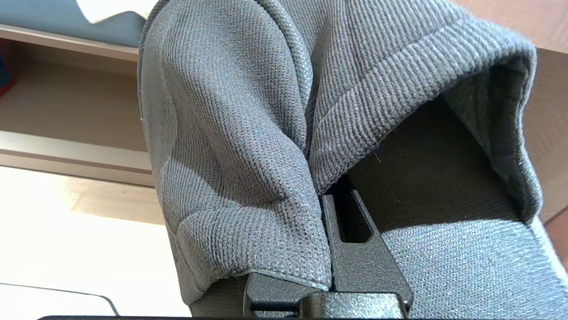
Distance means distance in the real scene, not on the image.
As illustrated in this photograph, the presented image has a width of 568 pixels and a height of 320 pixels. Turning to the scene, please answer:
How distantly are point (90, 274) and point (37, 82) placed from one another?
2.541 feet

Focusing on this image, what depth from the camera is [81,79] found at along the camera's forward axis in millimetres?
1092

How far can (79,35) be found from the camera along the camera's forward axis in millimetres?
621

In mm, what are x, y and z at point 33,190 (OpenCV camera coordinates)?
(-703, 86, 814)

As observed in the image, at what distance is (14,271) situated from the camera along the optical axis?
2.165ft

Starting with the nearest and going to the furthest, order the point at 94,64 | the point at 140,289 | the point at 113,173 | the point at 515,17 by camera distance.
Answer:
1. the point at 515,17
2. the point at 140,289
3. the point at 113,173
4. the point at 94,64

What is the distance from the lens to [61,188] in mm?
837

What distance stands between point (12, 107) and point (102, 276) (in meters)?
0.667

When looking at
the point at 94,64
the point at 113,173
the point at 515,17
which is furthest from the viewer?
the point at 94,64

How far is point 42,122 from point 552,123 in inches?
65.67

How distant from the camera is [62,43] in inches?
23.96

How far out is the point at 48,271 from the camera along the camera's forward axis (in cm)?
67.3

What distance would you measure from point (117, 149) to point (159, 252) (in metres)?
0.350

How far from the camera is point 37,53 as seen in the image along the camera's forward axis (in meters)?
1.111

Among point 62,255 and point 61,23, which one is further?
point 62,255

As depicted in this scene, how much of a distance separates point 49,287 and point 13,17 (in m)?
0.580

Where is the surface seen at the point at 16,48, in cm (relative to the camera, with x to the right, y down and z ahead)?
(-93.2, -38.9, 101.3)

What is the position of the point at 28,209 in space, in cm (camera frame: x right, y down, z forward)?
(-68.0, 13.2, 77.2)

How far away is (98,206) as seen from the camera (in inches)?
32.10

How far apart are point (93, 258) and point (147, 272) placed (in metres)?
0.138

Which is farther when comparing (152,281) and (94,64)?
(94,64)

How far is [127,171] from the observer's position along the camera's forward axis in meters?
0.852

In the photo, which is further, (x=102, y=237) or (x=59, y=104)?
(x=59, y=104)
